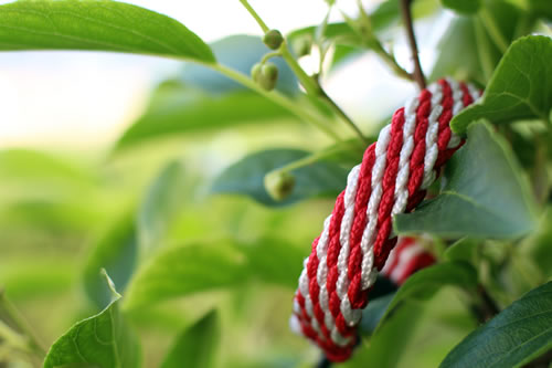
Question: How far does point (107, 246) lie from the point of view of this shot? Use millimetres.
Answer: 284 millimetres.

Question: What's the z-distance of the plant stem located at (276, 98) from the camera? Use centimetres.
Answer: 19.2 centimetres.

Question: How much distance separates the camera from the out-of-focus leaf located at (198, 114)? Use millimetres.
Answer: 289 millimetres.

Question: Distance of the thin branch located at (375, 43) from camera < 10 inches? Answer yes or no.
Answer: Yes.

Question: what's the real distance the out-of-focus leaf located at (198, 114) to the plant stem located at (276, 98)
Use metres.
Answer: 0.100 metres.

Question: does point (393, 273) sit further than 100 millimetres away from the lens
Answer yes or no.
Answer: Yes.

